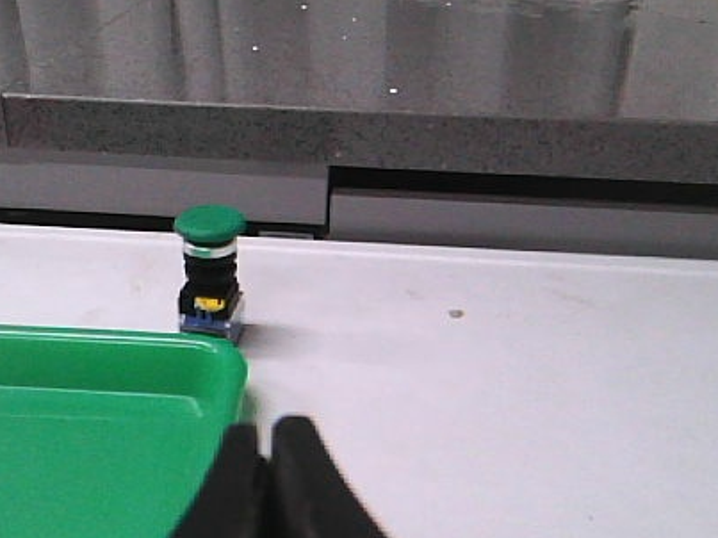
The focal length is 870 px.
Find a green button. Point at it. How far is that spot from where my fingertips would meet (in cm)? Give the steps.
Where the fingertips would meet: at (279, 487), depth ≈ 11.7 cm
Green button: at (214, 223), depth ≈ 45.5 cm
Forward = object depth - fingertip depth = 45.5 - 11.7 = 33.8 cm
Right of the fingertips ≈ -3.2 cm
Down from the fingertips ≈ -4.6 cm
Straight-line distance = √(forward² + right² + down²) = √(33.8² + (-3.2)² + (-4.6)²) = 34.3 cm
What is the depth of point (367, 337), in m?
0.494
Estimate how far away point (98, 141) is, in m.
0.597
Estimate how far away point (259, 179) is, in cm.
59.6
